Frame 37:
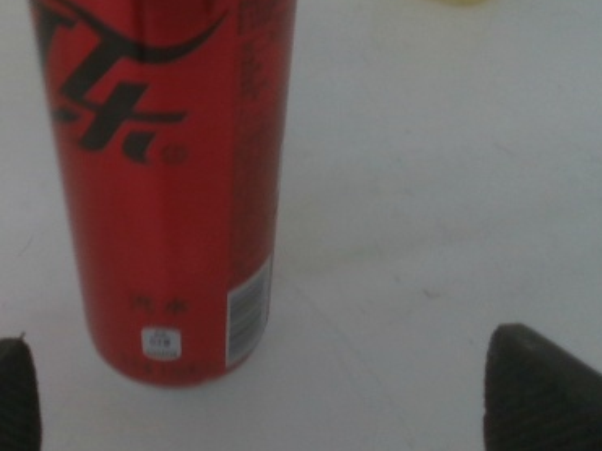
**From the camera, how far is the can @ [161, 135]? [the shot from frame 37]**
5.6 inches, roughly.

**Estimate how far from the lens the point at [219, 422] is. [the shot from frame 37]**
The camera is 8.4 inches from the point at [219, 422].

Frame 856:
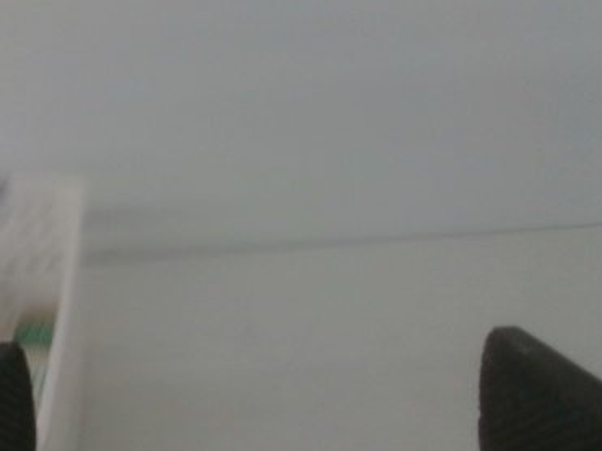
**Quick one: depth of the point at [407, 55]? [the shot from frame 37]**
It's roughly 14.0 inches from the lens.

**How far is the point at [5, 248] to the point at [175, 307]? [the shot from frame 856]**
That's roughly 6.3 inches.

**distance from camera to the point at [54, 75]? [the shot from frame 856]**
Maybe 22.2 inches.

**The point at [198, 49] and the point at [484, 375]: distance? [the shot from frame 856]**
Roughly 19.6 inches.

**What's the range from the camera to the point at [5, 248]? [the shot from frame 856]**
The camera is 20.7 inches from the point at [5, 248].

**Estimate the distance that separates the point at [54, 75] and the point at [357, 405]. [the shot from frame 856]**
13.5 inches

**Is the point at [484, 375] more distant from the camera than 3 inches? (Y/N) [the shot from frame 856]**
Y

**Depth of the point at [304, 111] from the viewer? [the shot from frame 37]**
12.4 inches.

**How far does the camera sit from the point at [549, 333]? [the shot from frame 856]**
I'd estimate 24.8 inches.

